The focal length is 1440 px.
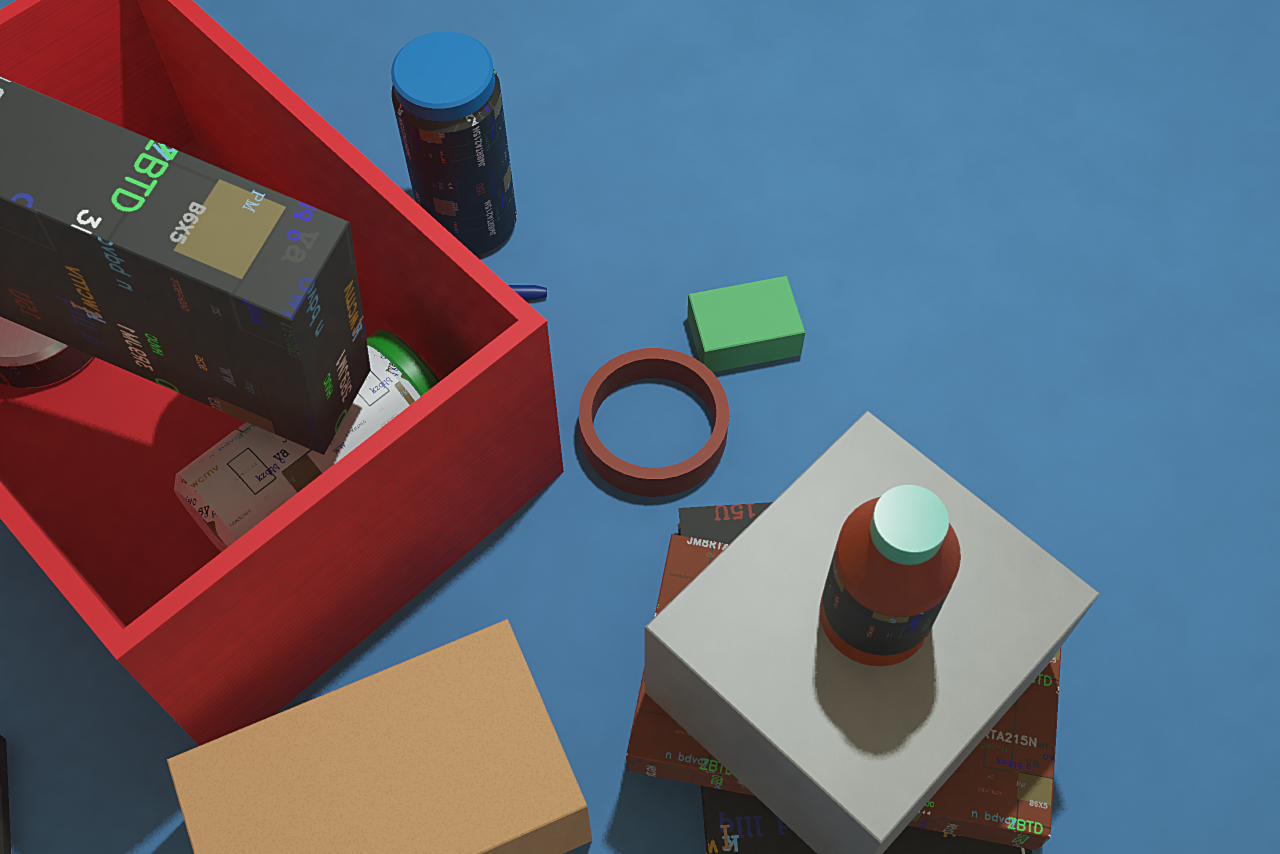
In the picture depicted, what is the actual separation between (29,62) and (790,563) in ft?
1.804

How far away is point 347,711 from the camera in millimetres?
730

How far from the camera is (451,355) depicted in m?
0.864

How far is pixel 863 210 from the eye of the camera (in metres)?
0.974

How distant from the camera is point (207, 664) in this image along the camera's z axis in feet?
2.328

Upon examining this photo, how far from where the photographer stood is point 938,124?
1.010 m

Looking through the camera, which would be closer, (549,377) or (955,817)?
(955,817)

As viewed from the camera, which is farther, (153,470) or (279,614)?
(153,470)

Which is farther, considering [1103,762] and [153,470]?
[153,470]

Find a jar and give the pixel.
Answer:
[455, 137]

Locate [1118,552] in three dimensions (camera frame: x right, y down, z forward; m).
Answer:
(0.284, 0.074, 0.852)

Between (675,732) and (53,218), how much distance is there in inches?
15.34

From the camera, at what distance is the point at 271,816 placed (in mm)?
704

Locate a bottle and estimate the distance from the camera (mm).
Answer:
(889,576), 592 mm

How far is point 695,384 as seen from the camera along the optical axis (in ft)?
2.944

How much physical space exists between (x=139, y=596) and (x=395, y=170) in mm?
339

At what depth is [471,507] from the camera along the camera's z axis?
815 mm

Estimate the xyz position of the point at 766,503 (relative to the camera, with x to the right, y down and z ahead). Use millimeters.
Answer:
(74, 45, 843)

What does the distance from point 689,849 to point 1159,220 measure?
1.730 feet
